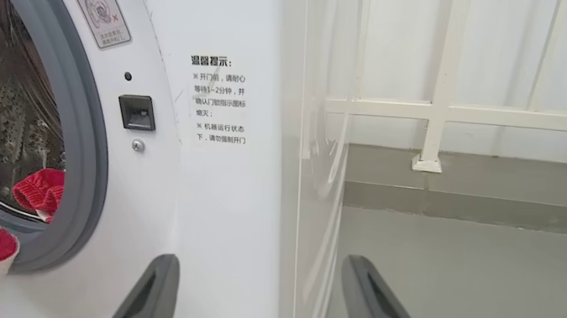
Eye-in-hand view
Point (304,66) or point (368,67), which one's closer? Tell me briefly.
The closer one is point (304,66).

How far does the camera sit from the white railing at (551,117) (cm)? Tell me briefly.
I'd estimate 98.6 centimeters.

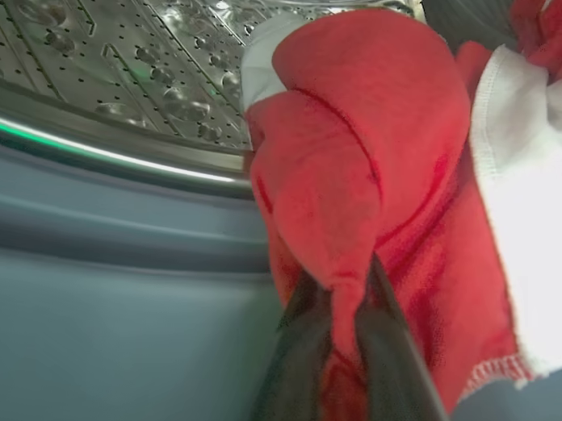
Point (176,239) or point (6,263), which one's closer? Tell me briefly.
The closer one is point (6,263).

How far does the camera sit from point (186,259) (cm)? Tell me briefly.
I'd estimate 12.2 centimeters.

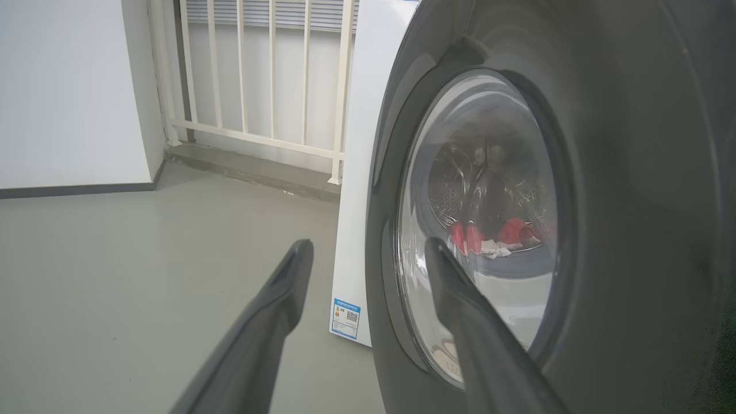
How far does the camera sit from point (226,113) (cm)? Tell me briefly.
I'd estimate 136.5 centimeters.

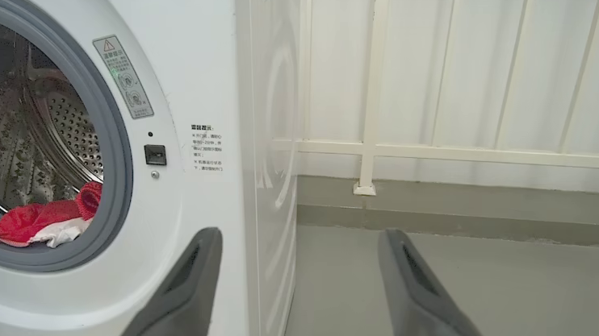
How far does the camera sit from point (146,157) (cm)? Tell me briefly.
I'd estimate 40.5 centimeters.

